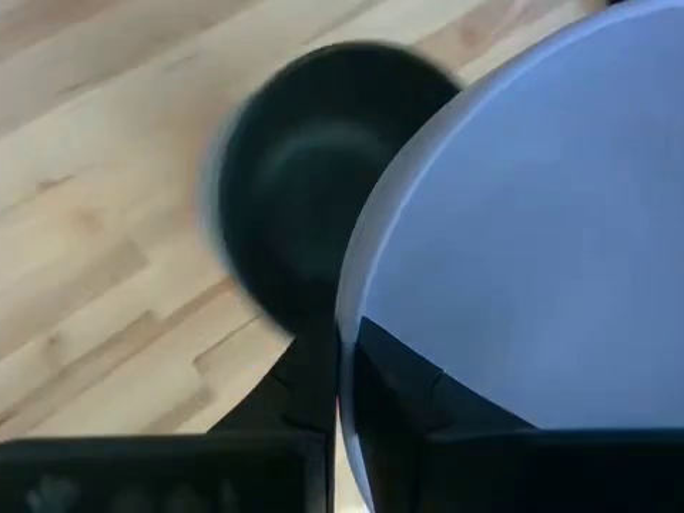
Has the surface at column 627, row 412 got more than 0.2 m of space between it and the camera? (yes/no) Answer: No
